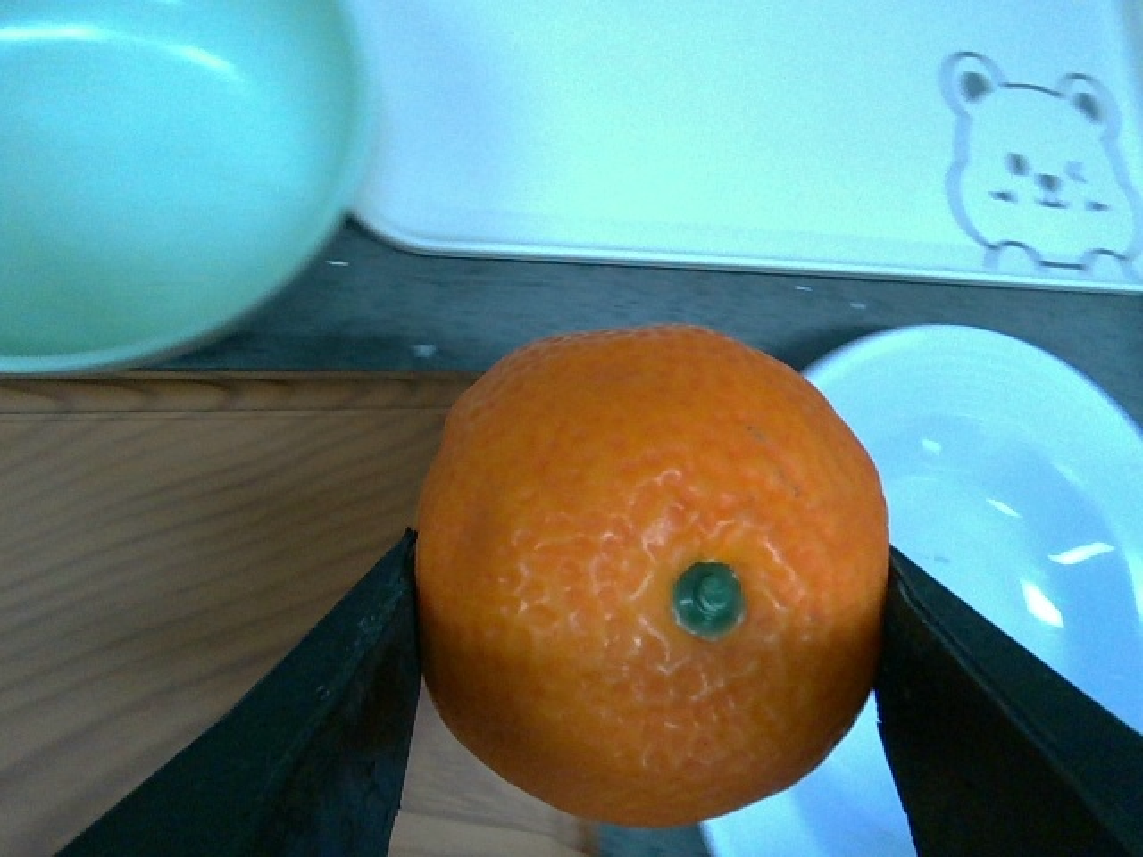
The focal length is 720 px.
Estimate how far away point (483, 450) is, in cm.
8.9
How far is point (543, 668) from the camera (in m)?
0.08
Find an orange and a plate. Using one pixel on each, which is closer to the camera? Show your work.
Orange: at (652, 572), depth ≈ 7.9 cm
Plate: at (992, 538), depth ≈ 25.3 cm
Comparison: 7.9 < 25.3
Closer: orange
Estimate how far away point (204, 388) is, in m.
0.18
